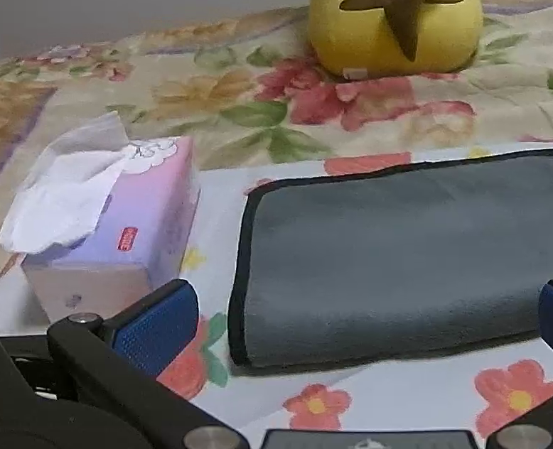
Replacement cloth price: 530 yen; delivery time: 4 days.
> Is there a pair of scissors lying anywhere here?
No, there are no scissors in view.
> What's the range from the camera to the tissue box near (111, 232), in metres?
0.321 meters
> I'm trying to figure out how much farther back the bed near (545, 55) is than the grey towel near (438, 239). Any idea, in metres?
0.289 meters
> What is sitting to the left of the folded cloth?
A tissue box is to the left of the folded cloth.
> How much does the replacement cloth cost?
530 yen
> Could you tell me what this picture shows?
A robot gripper reaches over a flowery surface holding a folded grey cloth with black edging, a pink and purple tissue box, and part of a yellow object at the back.
